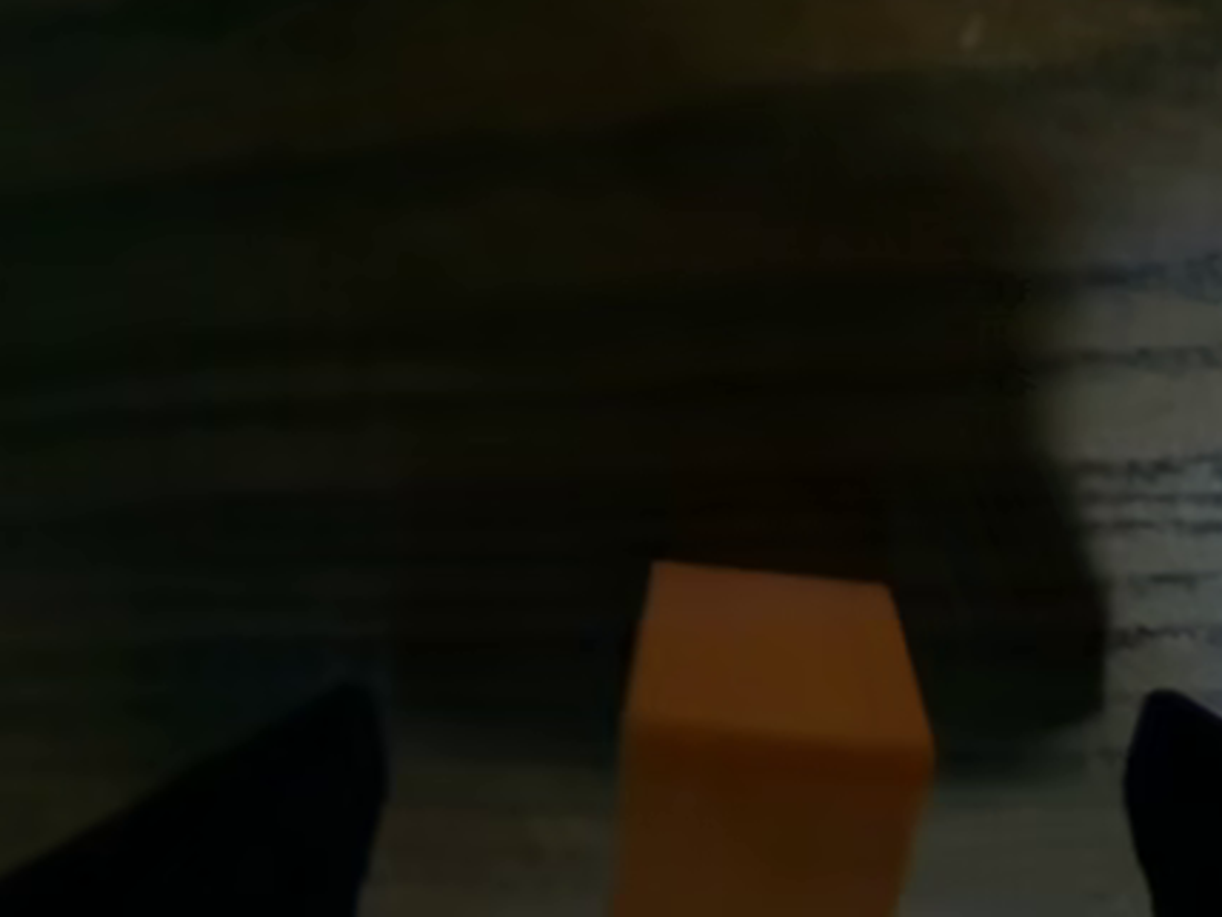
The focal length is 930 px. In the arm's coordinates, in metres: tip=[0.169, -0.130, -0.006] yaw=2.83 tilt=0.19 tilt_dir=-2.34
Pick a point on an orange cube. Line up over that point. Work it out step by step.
Orange cube: pixel (778, 744)
Where the gripper would land: (744, 747)
Error right in the image ≈ 0.003 m
Error up in the image ≈ 0.015 m
Image right, in the arm's axes = (cos(yaw), sin(yaw)) = (cos(2.83), sin(2.83)) = (-0.952, 0.307)
Image up, in the arm's axes = (-sin(yaw), cos(yaw)) = (-0.307, -0.952)
Move = error right · image right + error up · image up = 0.003 · (-0.952, 0.307) + 0.015 · (-0.307, -0.952) = (-0.007, -0.013) m
Target = tip + move = (0.169, -0.130) + (-0.007, -0.013) = (0.162, -0.143) m
Distance to move = √((-0.007)² + (-0.013)²) = 0.015 m
Already lined up (within 0.02 m)? 0.015 < 0.02, so yes
